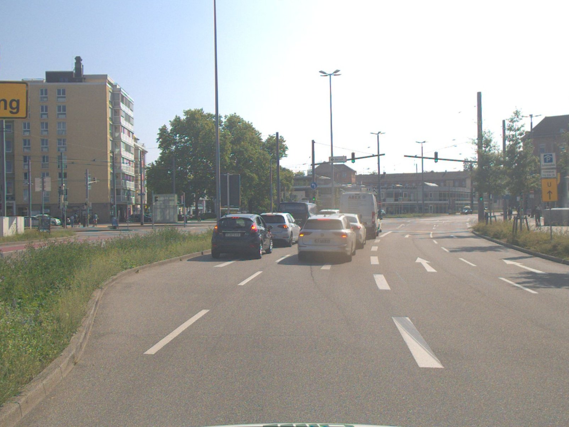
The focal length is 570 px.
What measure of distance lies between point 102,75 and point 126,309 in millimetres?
4533

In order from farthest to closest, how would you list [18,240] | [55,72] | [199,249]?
[18,240] > [199,249] > [55,72]

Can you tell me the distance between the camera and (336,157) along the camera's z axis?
49.1 m

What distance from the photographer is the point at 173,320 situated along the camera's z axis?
27.0 feet

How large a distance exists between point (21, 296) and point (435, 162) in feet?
139

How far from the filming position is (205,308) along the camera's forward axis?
9.28 m

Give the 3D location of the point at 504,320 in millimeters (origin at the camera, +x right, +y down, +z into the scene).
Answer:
(3212, 1487, 8445)

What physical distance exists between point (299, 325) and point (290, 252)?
46.0 ft

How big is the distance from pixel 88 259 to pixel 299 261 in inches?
300

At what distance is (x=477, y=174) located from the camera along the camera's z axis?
128 ft

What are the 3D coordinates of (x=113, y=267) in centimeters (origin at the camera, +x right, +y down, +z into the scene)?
(-368, 111, 1236)

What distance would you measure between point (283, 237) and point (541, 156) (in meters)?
11.0

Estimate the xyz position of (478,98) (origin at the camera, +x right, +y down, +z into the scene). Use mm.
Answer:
(16046, -9092, 47691)

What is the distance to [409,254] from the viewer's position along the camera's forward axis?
2119 centimetres

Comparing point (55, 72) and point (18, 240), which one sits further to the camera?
point (18, 240)

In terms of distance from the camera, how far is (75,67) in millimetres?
5515

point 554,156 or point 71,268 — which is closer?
point 71,268

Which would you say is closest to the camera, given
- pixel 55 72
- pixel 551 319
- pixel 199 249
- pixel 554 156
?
pixel 55 72

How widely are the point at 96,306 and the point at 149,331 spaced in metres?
1.72

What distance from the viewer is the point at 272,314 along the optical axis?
344 inches

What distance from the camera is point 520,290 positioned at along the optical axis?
38.4ft

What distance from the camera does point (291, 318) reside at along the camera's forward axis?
27.4ft

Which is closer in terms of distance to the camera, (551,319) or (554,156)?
(551,319)
